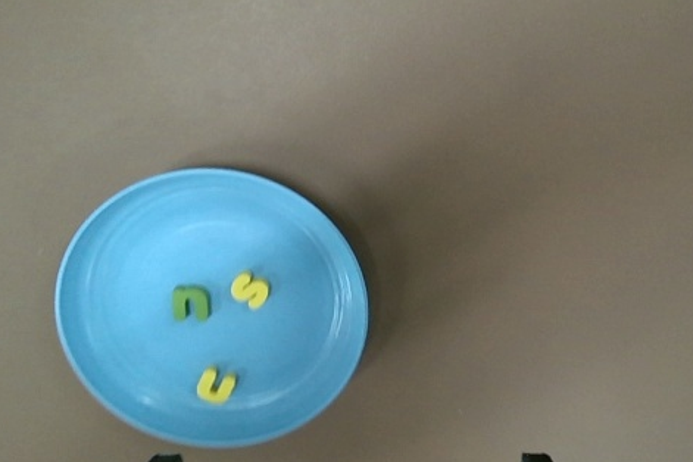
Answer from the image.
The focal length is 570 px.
Question: Can the hand, opened 29 cm, get around the blue plate?
[a] Yes [b] No
Answer: a

